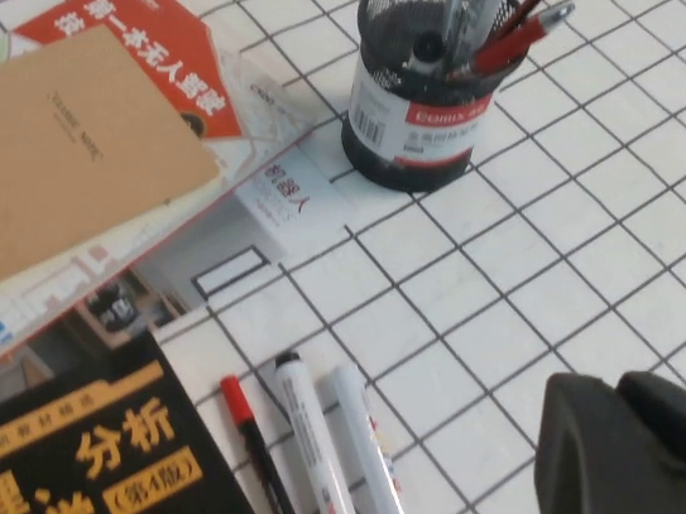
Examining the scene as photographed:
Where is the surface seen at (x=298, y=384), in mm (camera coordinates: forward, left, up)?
(373, 22, -63)

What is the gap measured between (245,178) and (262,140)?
32mm

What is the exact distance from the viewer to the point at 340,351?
15.69 inches

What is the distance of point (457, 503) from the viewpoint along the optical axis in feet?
1.204

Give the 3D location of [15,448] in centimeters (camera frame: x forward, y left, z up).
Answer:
(31.9, 13.8, -8.1)

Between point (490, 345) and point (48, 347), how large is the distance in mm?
225

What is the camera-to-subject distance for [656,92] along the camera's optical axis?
53.2 cm

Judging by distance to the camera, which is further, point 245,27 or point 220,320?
point 245,27

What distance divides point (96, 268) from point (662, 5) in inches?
17.83

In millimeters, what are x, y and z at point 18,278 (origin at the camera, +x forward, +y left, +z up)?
(364, 156, -10)

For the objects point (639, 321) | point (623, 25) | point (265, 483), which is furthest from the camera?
point (623, 25)

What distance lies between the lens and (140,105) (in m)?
0.426

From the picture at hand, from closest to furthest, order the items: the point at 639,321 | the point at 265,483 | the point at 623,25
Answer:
the point at 265,483, the point at 639,321, the point at 623,25

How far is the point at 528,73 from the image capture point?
1.726ft

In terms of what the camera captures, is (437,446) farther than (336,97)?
No

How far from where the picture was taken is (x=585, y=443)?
3.62 inches

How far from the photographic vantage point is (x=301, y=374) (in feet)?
1.238

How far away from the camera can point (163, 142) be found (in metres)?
0.416

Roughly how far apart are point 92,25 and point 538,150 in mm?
286

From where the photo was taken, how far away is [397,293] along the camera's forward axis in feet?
1.386

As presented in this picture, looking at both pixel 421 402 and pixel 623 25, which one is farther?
pixel 623 25

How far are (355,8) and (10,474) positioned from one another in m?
0.376

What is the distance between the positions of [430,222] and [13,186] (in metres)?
0.228
